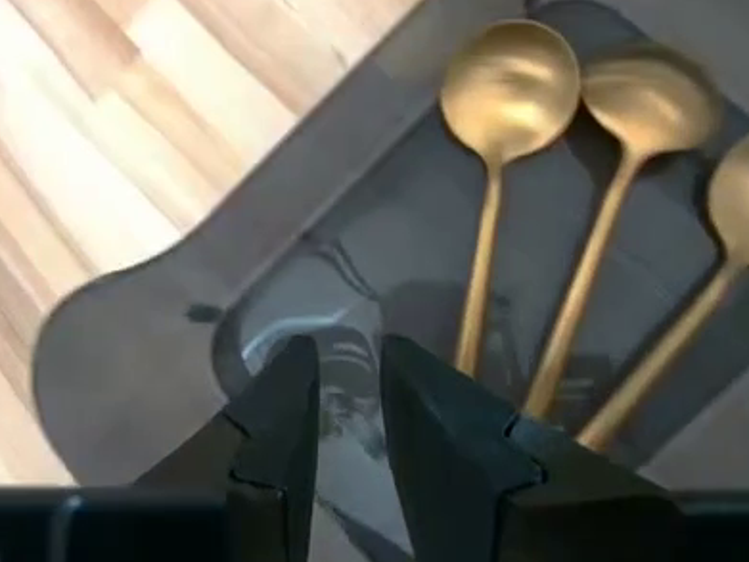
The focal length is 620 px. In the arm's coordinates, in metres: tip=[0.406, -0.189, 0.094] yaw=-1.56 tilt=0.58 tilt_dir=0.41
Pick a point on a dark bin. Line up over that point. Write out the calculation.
Dark bin: pixel (131, 344)
Going straight down, the gripper lands at: (403, 356)
Gap right in the image: about -0.093 m
Gap up in the image: about 0.005 m
Image right, in the arm's axes = (cos(yaw), sin(yaw)) = (cos(-1.56), sin(-1.56)) = (0.011, -1.000)
Image up, in the arm's axes = (-sin(yaw), cos(yaw)) = (1.000, 0.011)
Move = gap right * image right + gap up * image up = -0.093 * (0.011, -1.000) + 0.005 * (1.000, 0.011) = (0.004, 0.093) m
Target = tip + move = (0.406, -0.189) + (0.004, 0.093) = (0.410, -0.096) m
Length of the move = sqrt(0.004^2 + 0.093^2) = 0.093 m
Lined up before moving (within 0.02 m)? 0.093 >= 0.02, so no
